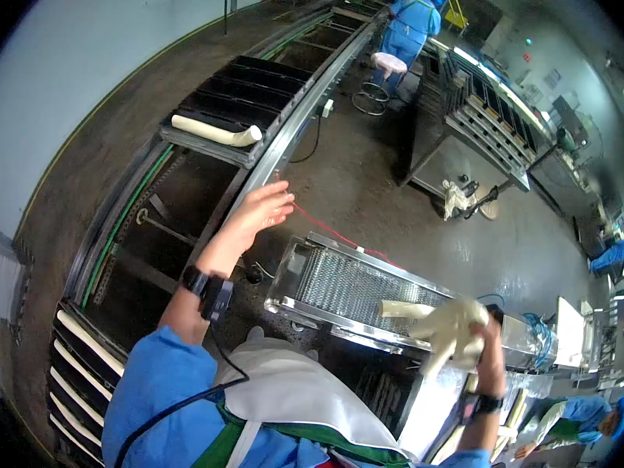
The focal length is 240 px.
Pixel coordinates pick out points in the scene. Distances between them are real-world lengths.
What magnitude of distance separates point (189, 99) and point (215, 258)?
2.621 ft

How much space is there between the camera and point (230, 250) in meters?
0.35

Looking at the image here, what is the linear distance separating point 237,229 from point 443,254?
1.97 meters

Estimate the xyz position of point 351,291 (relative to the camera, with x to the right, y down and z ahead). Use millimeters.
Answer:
(114, 166, 675)

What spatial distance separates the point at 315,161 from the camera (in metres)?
1.85

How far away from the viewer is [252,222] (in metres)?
0.37

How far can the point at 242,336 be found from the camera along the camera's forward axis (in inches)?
48.74

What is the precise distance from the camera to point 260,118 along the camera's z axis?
0.74m

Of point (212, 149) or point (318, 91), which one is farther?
point (318, 91)

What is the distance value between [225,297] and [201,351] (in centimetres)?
9.4

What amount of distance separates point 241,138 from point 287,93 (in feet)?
0.92

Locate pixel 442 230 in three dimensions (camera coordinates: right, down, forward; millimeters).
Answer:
(1140, -34, 1882)

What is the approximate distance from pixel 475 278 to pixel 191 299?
2.34 metres

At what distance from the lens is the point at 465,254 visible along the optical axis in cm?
188.3

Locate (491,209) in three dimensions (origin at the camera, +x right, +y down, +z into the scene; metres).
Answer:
(2.008, -0.285, 2.125)

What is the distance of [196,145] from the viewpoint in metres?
0.68

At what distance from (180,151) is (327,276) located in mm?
807

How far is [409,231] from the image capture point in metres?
1.85

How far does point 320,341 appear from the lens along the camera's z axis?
140.3 cm
